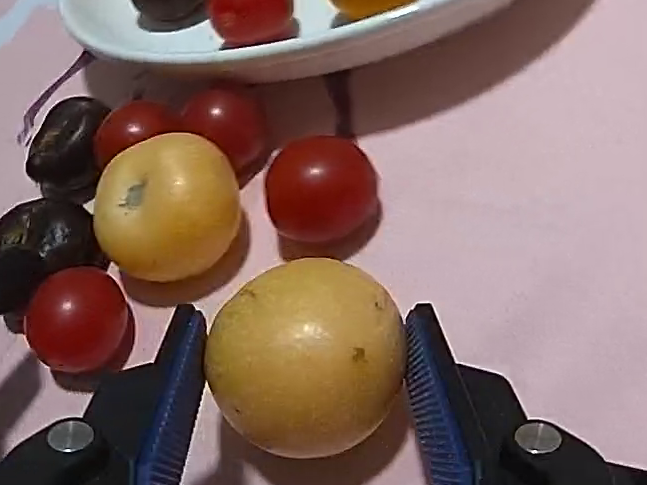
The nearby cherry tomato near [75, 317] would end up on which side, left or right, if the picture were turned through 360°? left
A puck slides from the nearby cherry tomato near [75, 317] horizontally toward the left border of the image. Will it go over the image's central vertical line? no
